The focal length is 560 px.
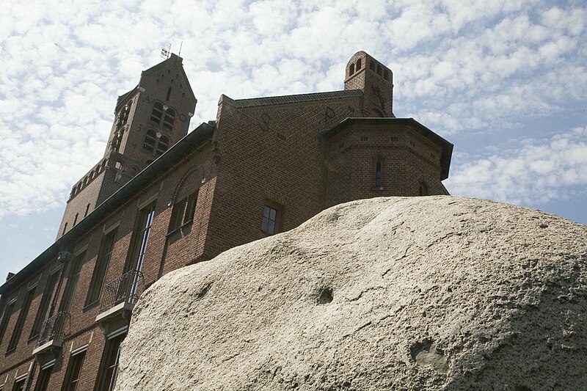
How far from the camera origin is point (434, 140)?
16750mm

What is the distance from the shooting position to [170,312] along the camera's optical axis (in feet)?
14.9

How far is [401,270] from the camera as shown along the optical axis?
3361 mm

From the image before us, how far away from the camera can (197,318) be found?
4223 millimetres

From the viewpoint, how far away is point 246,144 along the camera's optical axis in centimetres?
1457

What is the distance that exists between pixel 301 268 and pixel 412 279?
96cm

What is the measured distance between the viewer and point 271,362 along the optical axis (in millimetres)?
3387

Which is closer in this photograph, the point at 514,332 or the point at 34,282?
the point at 514,332

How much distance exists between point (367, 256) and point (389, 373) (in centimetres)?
97

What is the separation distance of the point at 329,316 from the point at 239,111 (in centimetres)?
1183

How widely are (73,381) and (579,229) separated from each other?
1522cm

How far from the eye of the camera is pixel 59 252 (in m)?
20.2

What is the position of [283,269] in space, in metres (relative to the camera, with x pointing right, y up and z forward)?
(-0.07, -0.54, 4.05)

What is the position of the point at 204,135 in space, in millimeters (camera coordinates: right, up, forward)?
(-2288, 1544, 14320)

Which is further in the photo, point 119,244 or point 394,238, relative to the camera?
point 119,244

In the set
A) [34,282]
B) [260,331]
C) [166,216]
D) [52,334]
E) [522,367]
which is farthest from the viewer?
[34,282]

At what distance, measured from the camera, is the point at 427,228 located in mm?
3627

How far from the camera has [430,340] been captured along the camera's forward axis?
291 cm

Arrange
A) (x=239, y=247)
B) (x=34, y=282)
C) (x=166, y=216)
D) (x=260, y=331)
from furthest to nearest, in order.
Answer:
(x=34, y=282), (x=166, y=216), (x=239, y=247), (x=260, y=331)

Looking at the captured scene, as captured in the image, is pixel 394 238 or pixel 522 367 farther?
pixel 394 238

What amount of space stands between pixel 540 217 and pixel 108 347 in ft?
42.8

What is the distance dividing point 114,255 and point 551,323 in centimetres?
1528

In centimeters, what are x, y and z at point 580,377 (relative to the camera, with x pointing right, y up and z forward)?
(140, -89, 272)
